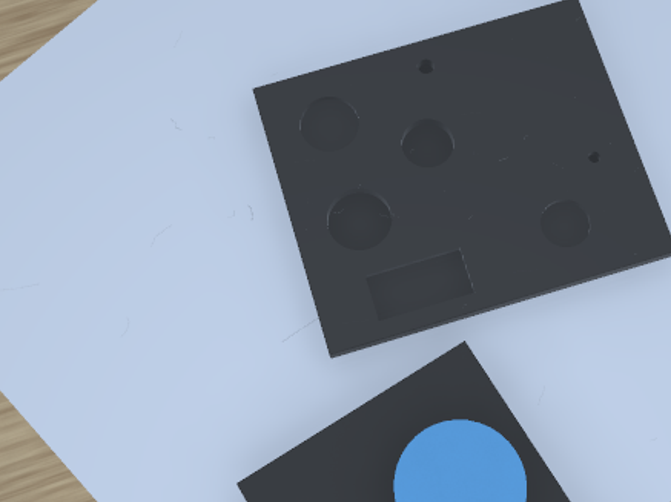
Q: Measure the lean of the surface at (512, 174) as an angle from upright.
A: roughly 90 deg
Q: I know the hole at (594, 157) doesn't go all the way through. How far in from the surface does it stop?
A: roughly 0.004 m
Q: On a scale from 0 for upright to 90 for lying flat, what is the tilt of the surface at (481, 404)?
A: roughly 90 deg
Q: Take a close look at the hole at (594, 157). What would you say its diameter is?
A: roughly 0.005 m
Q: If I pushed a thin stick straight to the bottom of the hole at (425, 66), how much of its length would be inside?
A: roughly 0.005 m
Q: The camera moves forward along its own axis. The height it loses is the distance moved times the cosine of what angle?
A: roughly 16 deg
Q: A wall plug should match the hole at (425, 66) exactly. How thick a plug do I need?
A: roughly 0.007 m
